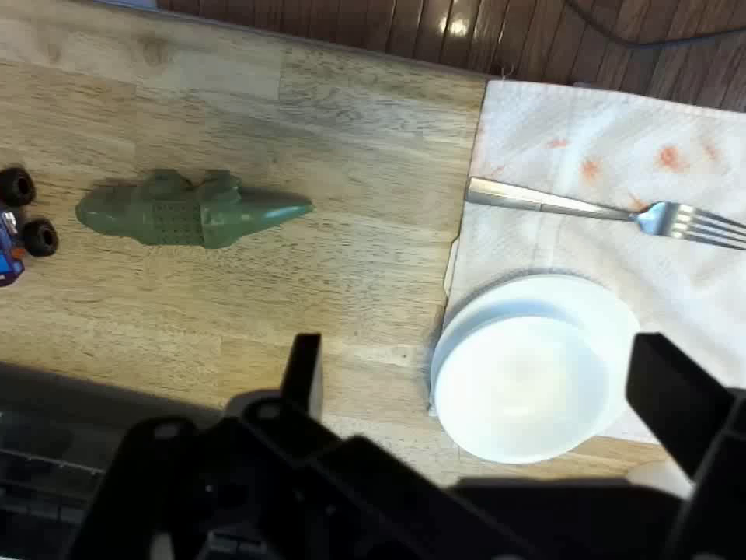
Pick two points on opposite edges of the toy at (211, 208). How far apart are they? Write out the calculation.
True size ≈ 16.1 cm
Edges: (76, 207), (310, 210)
Size in pixels = √((310 − 76)² + (210 − 207)²) = 234 px
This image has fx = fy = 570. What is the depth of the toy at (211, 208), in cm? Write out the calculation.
Distance = focal length × true size / size in pixels = 570 × 16.1 / 234 = 39.2 cm
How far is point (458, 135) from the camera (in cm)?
40.6
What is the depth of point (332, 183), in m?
0.423
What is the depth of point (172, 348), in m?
0.490
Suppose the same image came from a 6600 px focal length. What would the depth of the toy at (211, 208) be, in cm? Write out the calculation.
Distance = focal length × true size / size in pixels = 6600 × 16.1 / 234 = 454.1 cm
